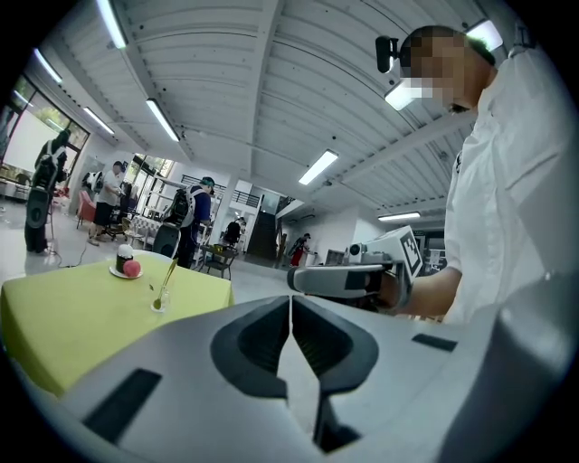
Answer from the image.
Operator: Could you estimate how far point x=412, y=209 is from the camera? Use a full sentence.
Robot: Point x=412, y=209 lies at roughly 2610 mm from the camera.
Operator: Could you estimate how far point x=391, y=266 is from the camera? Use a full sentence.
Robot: Point x=391, y=266 lies at roughly 137 mm from the camera.
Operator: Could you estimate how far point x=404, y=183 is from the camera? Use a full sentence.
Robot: Point x=404, y=183 lies at roughly 2115 mm from the camera.
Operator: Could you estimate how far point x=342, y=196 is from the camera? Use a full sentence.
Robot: Point x=342, y=196 lies at roughly 3368 mm from the camera.
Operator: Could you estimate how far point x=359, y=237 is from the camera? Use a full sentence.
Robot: Point x=359, y=237 lies at roughly 3383 mm from the camera.
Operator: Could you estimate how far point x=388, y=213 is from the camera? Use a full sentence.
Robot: Point x=388, y=213 lies at roughly 3064 mm from the camera.
